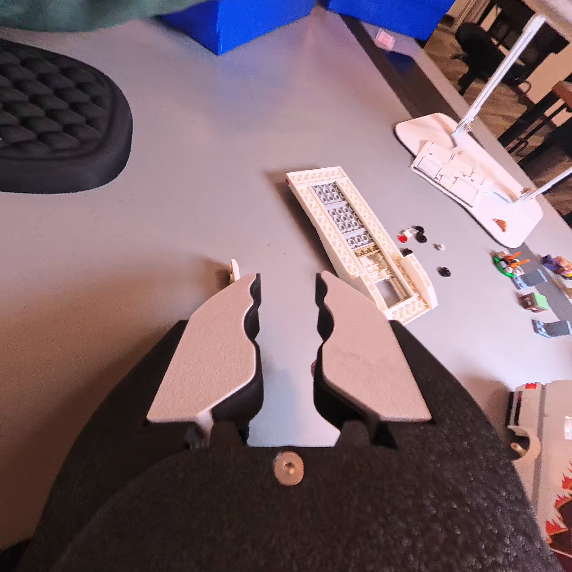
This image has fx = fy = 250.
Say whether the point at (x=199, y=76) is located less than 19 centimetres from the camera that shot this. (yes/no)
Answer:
No.
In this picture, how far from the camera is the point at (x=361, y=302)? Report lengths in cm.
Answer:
I'd estimate 10.3 centimetres.
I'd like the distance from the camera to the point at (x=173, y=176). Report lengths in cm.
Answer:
Somewhere near 20.4 centimetres.
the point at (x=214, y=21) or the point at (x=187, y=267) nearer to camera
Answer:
I'd say the point at (x=187, y=267).
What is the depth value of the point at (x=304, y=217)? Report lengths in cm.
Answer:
Around 22.9 centimetres.
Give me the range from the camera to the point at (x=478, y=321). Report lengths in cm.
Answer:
Around 23.9 centimetres.
